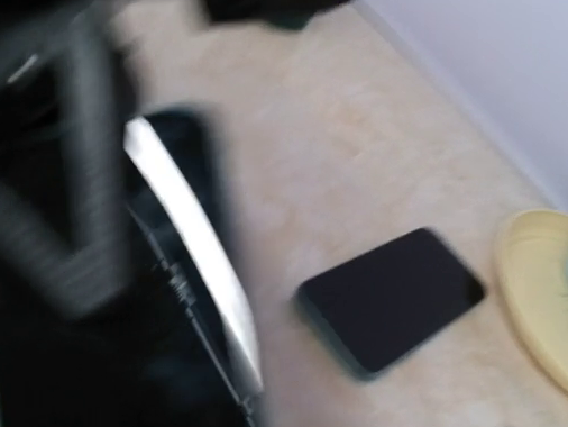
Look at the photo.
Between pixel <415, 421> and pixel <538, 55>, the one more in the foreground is pixel <415, 421>.
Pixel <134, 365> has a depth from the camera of 0.133 meters.
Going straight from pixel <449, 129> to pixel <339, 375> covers 0.333 meters.
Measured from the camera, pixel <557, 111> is 0.535 meters away.
